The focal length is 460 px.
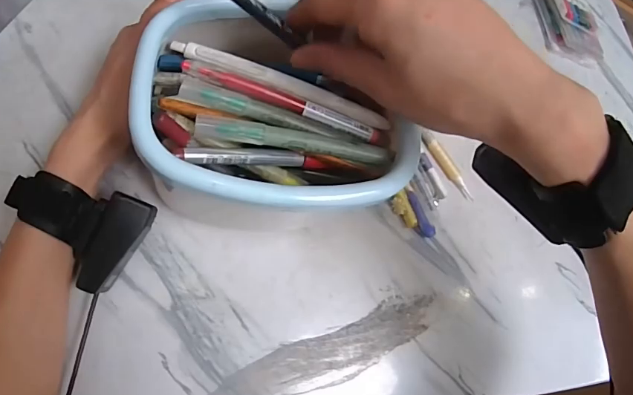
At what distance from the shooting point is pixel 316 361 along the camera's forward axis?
0.33m

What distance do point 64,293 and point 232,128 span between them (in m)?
0.16

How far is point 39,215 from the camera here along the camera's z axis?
244 millimetres

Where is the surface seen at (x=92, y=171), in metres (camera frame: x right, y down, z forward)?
(-0.143, -0.020, 0.271)

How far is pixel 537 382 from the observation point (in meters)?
0.38

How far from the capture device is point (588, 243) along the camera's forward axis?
0.19 metres

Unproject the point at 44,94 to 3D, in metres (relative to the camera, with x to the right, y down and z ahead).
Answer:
(-0.215, -0.092, 0.319)

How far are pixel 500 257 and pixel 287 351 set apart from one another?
21.6 cm

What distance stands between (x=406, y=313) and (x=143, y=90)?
261 mm

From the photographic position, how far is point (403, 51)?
0.19 metres

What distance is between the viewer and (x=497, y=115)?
0.18 meters

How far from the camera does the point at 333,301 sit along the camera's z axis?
13.59 inches

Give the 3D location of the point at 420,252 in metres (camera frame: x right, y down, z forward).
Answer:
(0.088, 0.044, 0.377)

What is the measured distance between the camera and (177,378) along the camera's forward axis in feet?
0.97

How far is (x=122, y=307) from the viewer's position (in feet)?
0.98
